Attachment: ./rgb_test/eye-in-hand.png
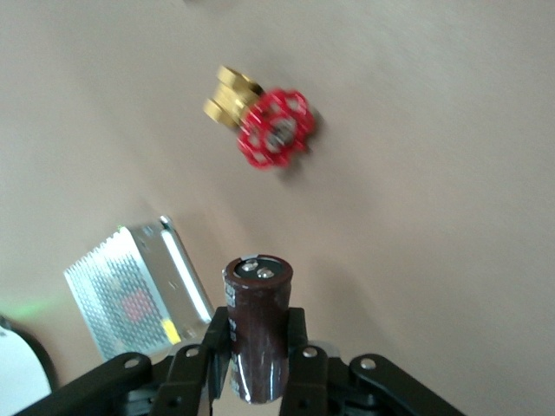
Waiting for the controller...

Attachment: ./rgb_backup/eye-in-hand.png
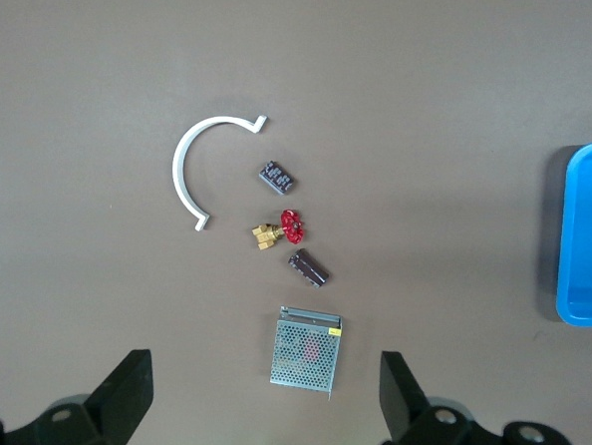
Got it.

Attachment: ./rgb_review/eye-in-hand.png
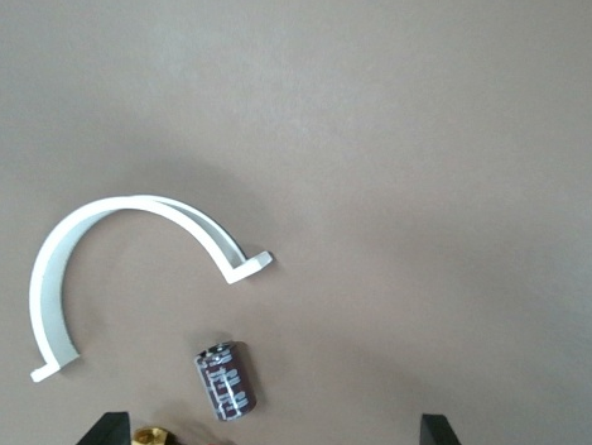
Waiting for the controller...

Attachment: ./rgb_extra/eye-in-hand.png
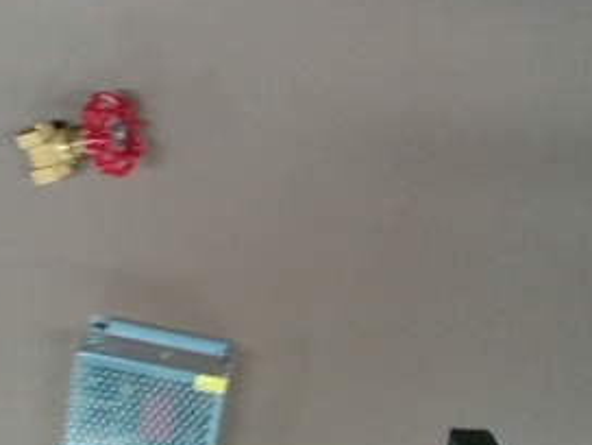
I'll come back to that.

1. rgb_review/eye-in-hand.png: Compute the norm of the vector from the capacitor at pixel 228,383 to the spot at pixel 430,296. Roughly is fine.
Somewhere around 0.15m.
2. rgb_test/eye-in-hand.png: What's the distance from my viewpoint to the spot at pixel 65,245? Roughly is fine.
0.37m.
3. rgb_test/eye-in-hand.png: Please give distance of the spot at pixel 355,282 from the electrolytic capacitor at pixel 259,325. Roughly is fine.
Around 0.11m, point to point.
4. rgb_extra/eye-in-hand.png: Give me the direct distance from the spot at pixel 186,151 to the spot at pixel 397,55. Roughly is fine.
Estimated: 0.14m.
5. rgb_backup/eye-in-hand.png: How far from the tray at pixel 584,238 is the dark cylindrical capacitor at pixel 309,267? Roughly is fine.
Straight line: 0.41m.
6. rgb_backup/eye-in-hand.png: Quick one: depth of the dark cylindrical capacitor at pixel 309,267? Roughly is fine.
Around 0.59m.
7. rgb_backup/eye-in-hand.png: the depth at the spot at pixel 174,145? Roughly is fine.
The depth is 0.59m.
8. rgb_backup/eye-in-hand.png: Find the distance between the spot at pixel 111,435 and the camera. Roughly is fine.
Close to 0.12m.
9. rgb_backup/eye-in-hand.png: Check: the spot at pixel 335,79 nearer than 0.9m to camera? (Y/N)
Y.
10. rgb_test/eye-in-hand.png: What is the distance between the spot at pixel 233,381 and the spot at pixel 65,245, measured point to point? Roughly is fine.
Estimated: 0.31m.
